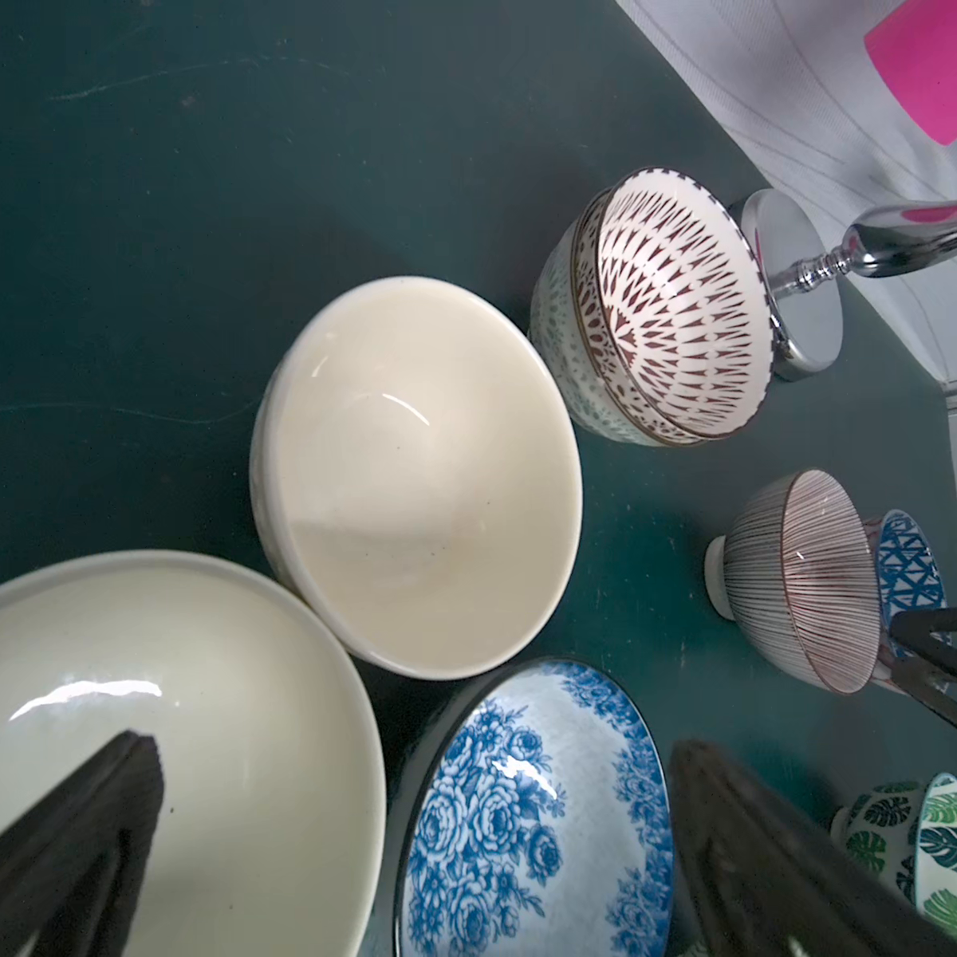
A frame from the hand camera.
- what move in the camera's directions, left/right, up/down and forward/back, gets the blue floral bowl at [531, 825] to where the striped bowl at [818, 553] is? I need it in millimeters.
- right by 185 millimeters, up by 87 millimeters and forward by 94 millimeters
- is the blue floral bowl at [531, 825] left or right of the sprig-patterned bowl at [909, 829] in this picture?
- left
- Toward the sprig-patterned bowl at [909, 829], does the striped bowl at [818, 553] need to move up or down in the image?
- down
